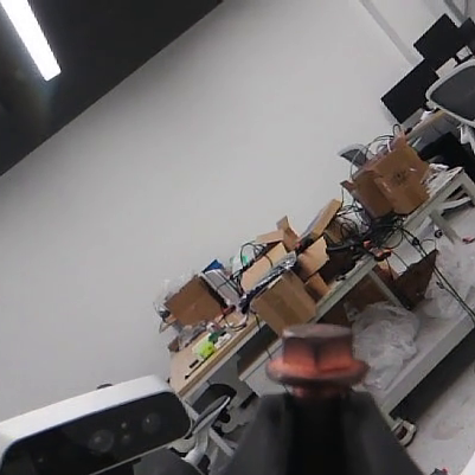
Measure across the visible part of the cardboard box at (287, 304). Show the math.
Real size ≈ 21.9 cm
Edge pixels: (267, 322), (305, 289)
Size in the image = √((305 - 267)² + (322 - 289)²) = 50 px
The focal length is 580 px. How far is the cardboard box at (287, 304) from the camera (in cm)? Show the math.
Depth = focal length × real size / size in the image = 580 × 21.9 / 50 = 254.0 cm
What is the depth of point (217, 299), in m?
3.393
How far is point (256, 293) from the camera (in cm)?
241.9
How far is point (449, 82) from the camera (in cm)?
350.8
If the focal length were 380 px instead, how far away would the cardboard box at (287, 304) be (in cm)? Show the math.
Depth = focal length × real size / size in the image = 380 × 21.9 / 50 = 166.4 cm
